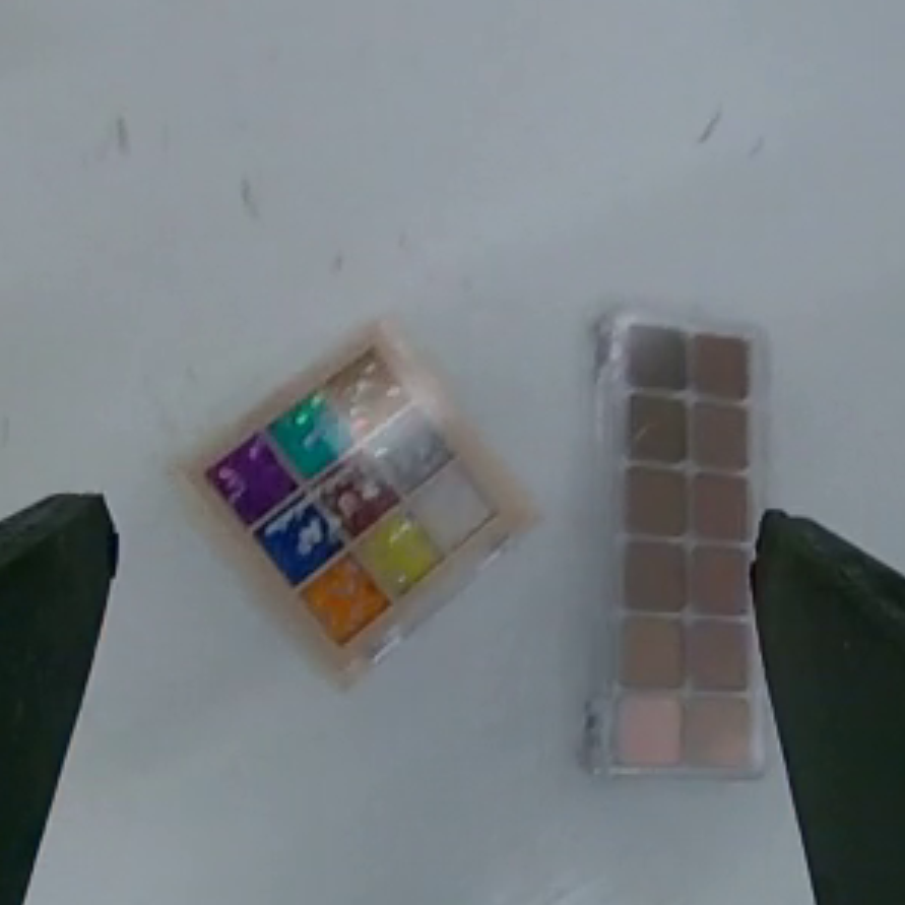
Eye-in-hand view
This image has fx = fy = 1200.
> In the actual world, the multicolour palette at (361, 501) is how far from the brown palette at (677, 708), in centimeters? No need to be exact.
Approximately 11 centimeters
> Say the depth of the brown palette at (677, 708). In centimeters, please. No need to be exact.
Approximately 33 centimeters
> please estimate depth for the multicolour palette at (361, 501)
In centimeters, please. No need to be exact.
Approximately 32 centimeters
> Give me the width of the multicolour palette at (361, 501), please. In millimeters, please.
Approximately 71 millimeters
